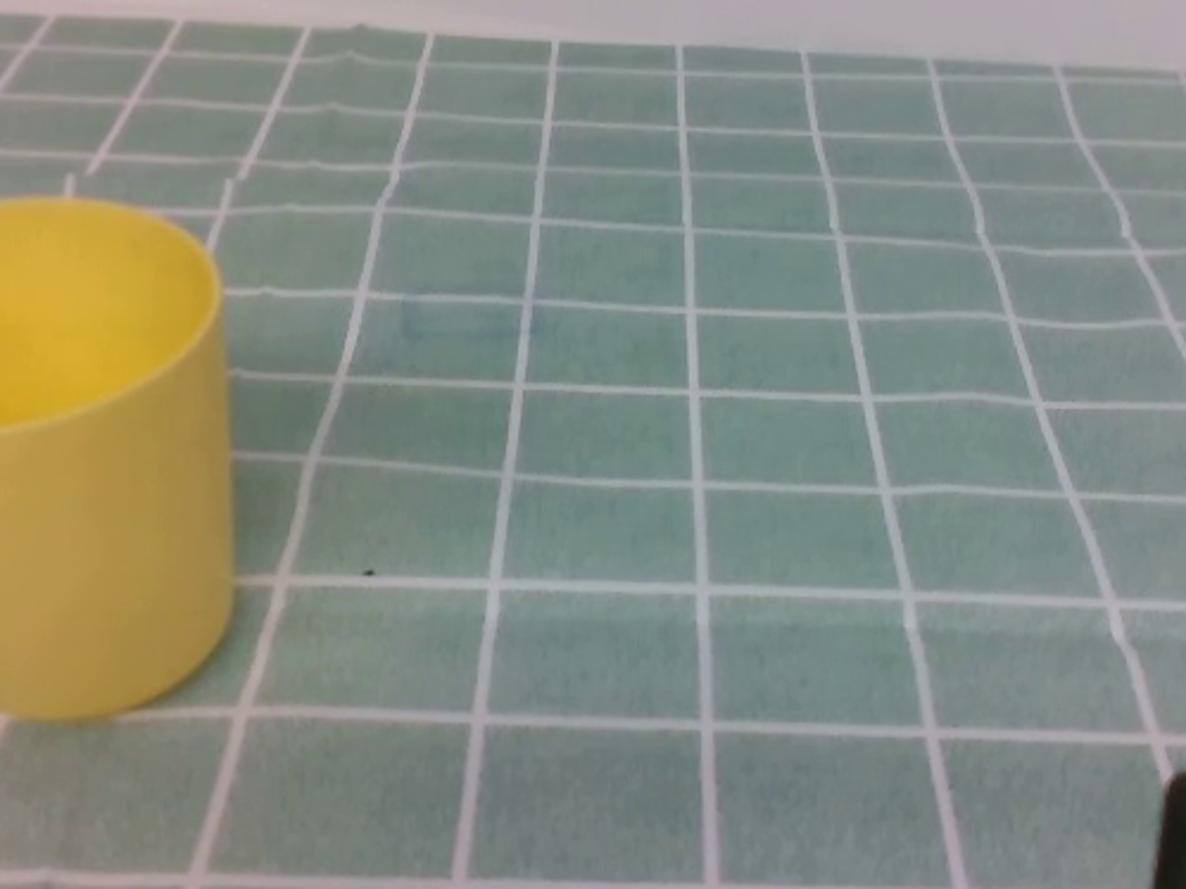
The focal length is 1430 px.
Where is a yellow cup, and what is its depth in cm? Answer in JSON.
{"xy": [24, 576], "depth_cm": 26.2}
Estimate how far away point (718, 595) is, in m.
0.341
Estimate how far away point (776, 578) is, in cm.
34.7
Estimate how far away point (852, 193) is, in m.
0.497
